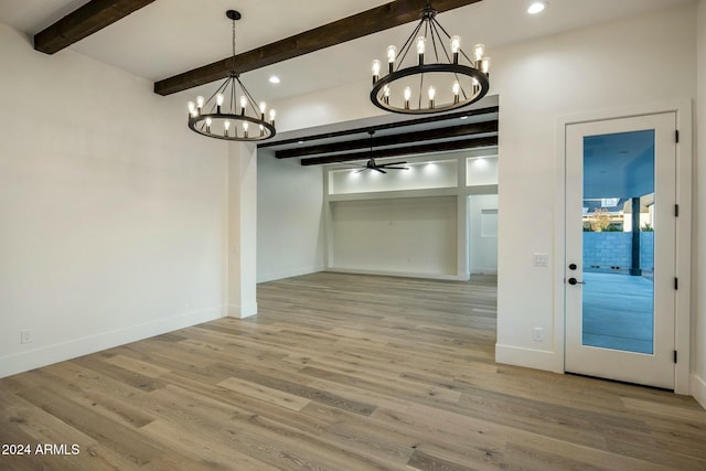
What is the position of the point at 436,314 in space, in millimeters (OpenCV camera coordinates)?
(1414, 1348, 5586)

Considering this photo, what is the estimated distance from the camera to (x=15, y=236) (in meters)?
3.27

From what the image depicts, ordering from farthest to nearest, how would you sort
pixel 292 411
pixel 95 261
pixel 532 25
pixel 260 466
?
pixel 95 261 → pixel 532 25 → pixel 292 411 → pixel 260 466

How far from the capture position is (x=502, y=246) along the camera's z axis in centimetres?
362

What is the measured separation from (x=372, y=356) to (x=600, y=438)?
6.96 feet

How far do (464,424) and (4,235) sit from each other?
4508mm

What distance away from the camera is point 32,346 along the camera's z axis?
341cm

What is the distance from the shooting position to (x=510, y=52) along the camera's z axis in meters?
3.52

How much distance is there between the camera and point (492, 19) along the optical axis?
10.1 feet

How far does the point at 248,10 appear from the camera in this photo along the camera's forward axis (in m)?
3.02

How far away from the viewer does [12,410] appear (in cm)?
261

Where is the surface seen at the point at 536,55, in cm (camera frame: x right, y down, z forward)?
(190, -186, 340)

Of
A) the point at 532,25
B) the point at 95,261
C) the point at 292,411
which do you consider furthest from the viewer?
the point at 95,261

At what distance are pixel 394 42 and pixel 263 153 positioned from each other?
6.18 m

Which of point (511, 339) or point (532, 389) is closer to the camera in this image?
point (532, 389)

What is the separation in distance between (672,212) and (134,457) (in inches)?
182

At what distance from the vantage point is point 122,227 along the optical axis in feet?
13.6

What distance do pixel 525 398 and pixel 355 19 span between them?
147 inches

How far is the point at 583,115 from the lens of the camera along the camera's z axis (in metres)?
3.22

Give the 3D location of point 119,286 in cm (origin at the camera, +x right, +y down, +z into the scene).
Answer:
(-292, 63, 412)

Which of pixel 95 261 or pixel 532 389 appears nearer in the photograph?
pixel 532 389

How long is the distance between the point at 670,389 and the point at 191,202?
5958 millimetres

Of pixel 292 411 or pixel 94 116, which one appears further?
pixel 94 116
